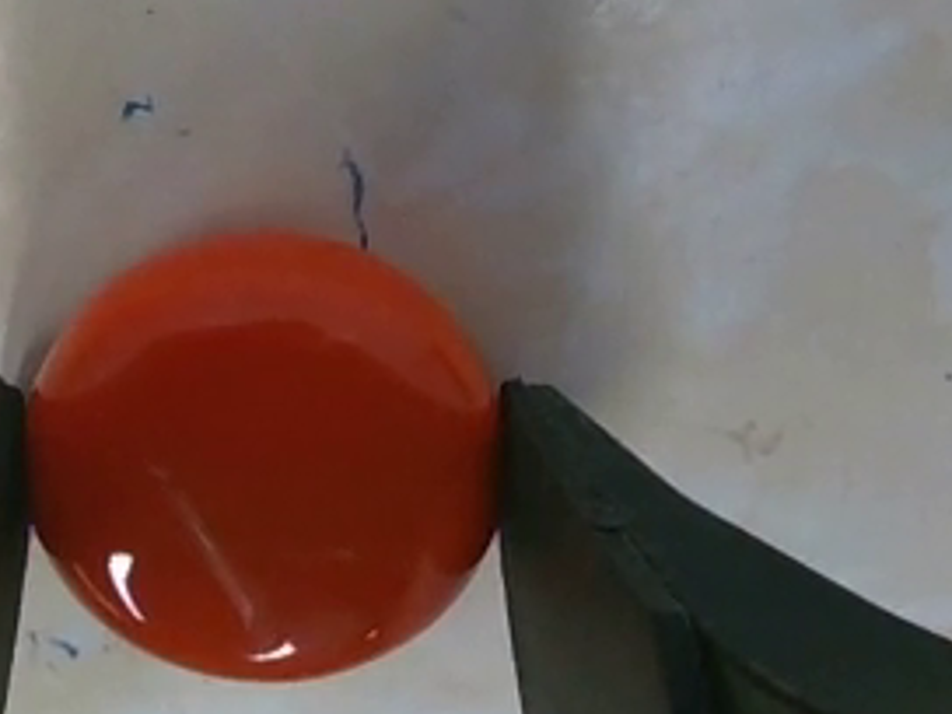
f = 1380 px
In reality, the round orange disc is 5 centimeters wide.
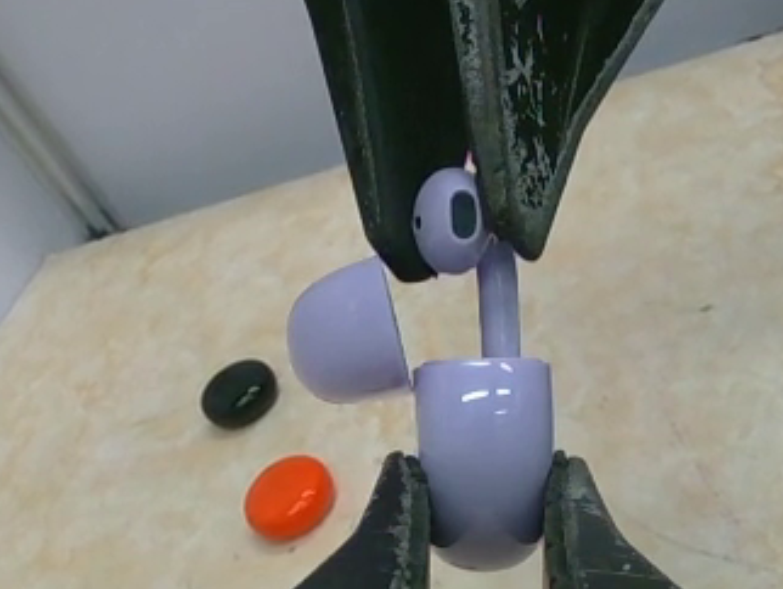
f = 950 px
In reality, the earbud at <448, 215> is 1 centimeter wide.
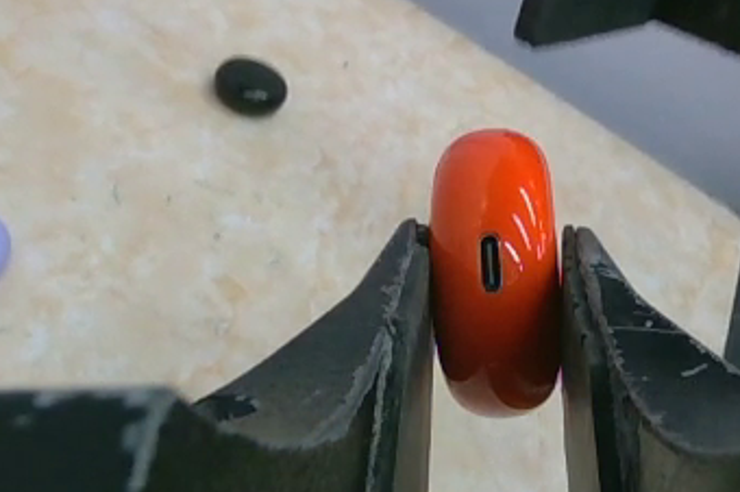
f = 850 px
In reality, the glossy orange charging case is 2 centimeters wide.
